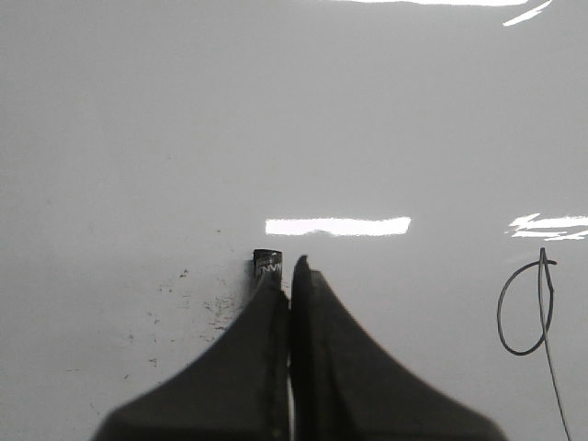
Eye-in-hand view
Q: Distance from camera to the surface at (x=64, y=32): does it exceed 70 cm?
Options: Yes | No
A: No
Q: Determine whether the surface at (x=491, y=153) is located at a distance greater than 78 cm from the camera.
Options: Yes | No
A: No
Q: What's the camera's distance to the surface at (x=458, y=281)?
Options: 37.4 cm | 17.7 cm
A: 37.4 cm
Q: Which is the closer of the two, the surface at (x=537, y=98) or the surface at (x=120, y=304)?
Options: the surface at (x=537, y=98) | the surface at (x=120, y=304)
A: the surface at (x=120, y=304)
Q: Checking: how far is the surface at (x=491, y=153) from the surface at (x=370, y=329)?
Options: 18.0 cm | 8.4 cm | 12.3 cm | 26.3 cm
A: 18.0 cm
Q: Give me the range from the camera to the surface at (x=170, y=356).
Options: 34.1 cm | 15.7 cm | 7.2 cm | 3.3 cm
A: 34.1 cm
